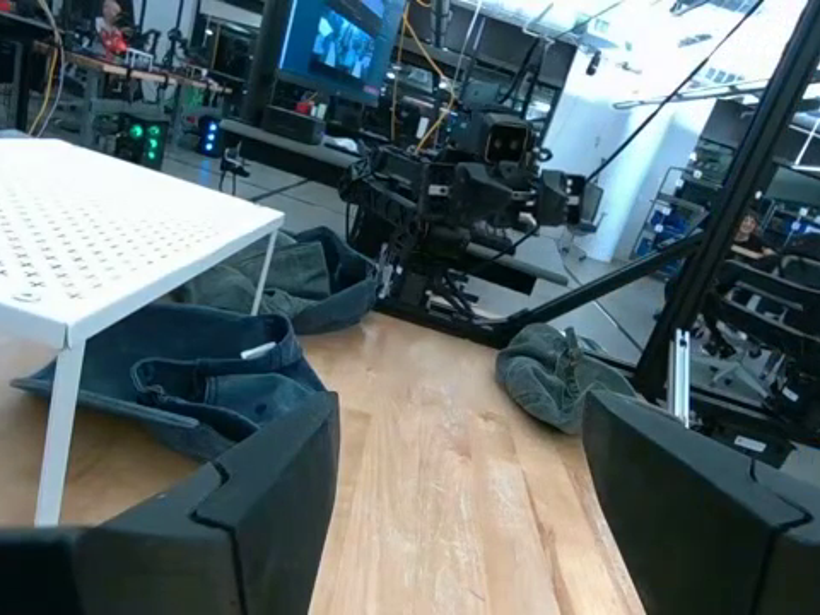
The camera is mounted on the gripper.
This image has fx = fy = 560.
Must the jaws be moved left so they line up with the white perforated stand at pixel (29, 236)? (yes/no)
yes
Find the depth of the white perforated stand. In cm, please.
28 cm
